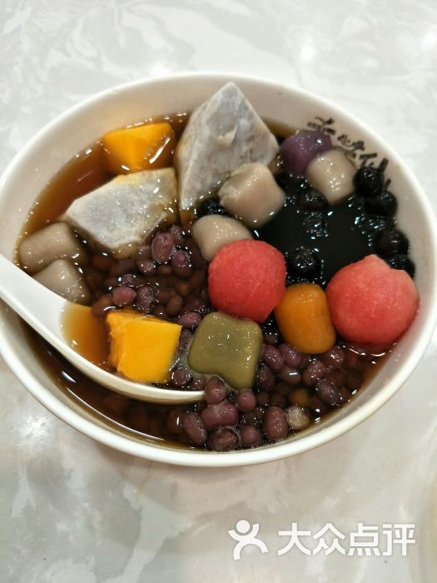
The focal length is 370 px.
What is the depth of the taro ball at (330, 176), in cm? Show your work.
Edge pixels: (314, 158), (351, 194)
Actual size ≈ 2.2 cm
Size in pixels = √((351 - 314)² + (194 - 158)²) = 52 px
Distance = focal length · actual size / size in pixels = 370 · 2.2 / 52 = 15.7 cm
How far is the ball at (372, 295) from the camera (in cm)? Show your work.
Edge pixels: (326, 298), (419, 299)
Actual size ≈ 3.2 cm
Size in pixels = √((419 - 326)² + (299 - 298)²) = 93 px
Distance = focal length · actual size / size in pixels = 370 · 3.2 / 93 = 12.7 cm
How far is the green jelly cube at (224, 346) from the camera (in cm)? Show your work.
Edge pixels: (191, 340), (259, 359)
Actual size ≈ 2.6 cm
Size in pixels = √((259 - 191)² + (359 - 340)²) = 71 px
Distance = focal length · actual size / size in pixels = 370 · 2.6 / 71 = 13.5 cm
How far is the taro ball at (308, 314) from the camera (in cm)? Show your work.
Edge pixels: (305, 283), (306, 354)
Actual size ≈ 2.7 cm
Size in pixels = √((306 - 305)² + (354 - 283)²) = 71 px
Distance = focal length · actual size / size in pixels = 370 · 2.7 / 71 = 14.1 cm
